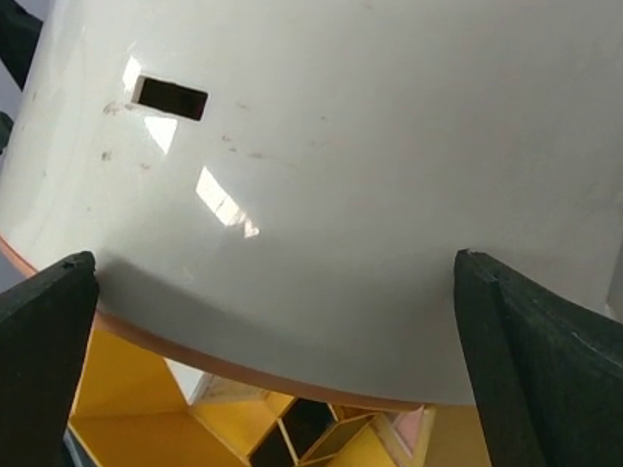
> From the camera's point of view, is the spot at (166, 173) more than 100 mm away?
Yes
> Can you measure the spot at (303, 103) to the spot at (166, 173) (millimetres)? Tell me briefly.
They're about 39 mm apart.
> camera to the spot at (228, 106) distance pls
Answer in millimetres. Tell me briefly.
Roughly 145 mm from the viewpoint.
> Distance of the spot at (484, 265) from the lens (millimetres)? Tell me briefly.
132 mm or so.
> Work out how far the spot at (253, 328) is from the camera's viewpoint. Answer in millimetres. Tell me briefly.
151 mm from the camera.
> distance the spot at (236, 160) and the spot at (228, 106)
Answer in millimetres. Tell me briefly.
That's roughly 13 mm.
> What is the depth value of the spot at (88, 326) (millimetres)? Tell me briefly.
Estimated at 136 mm.
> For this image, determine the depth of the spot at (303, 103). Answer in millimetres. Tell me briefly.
That's 142 mm.
